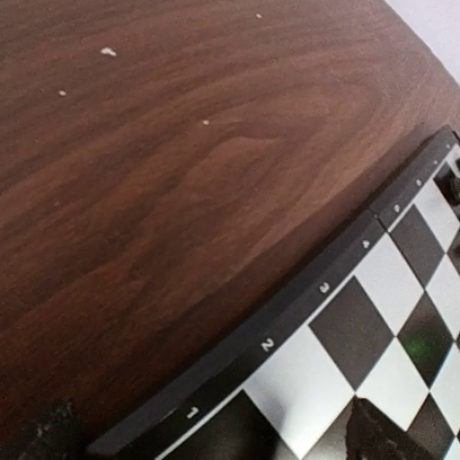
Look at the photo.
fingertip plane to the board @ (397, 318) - 2 inches.
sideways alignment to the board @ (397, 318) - Right: 3 inches.
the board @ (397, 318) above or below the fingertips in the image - Above.
